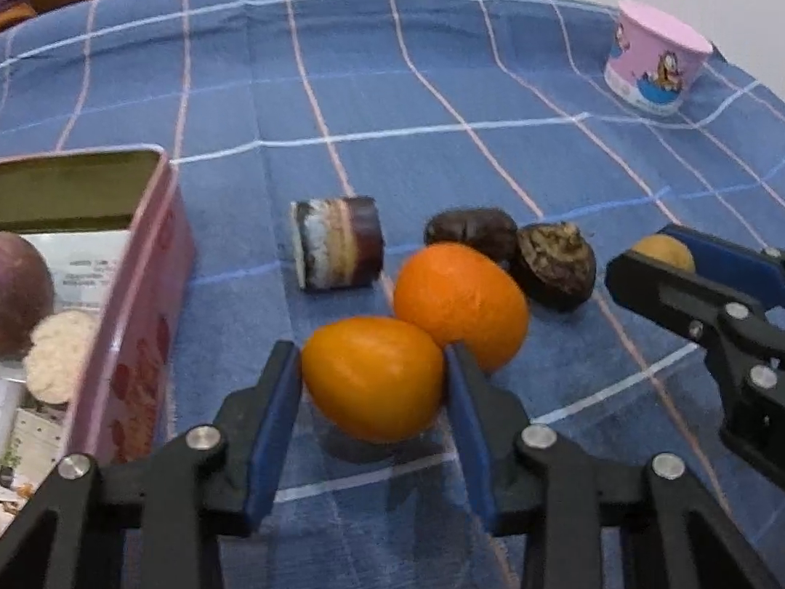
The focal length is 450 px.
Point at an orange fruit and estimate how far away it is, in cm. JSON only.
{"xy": [454, 293], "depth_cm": 12.6}
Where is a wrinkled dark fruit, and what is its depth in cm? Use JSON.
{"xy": [486, 230], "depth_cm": 16.5}
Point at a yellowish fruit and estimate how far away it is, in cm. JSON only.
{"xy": [660, 246], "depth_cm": 12.3}
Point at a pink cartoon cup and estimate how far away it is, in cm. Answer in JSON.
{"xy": [656, 53], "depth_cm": 30.3}
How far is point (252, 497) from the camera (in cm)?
6.6
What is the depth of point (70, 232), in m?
0.180
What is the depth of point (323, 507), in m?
0.112
